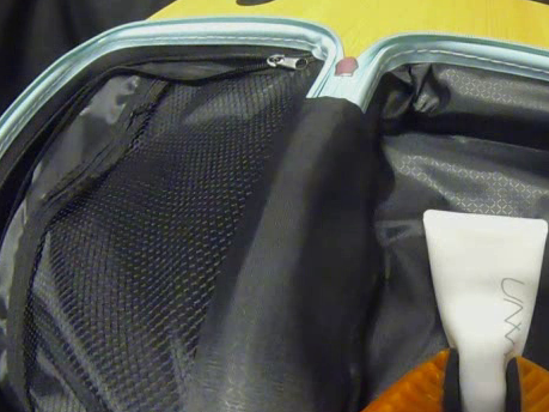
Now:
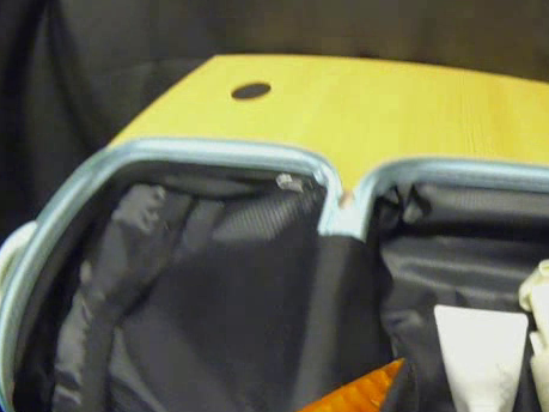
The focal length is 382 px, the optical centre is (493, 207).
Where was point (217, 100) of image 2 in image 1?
[220, 5]
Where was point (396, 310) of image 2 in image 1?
[395, 218]
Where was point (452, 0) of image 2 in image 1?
out of view
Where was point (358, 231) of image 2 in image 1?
[356, 99]
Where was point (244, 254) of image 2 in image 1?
[213, 136]
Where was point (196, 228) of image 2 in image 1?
[166, 113]
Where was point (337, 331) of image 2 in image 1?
[308, 214]
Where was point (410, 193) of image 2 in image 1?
[426, 76]
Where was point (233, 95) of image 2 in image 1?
[238, 1]
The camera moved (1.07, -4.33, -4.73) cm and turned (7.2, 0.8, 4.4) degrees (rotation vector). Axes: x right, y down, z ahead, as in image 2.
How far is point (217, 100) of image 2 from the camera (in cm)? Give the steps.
In image 1: (220, 5)
Lens distortion: too large to triangulate
Depth by eye: about 38.9 cm
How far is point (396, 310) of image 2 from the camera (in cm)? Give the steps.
In image 1: (395, 218)
Lens distortion: too large to triangulate
Depth by eye: about 23.3 cm
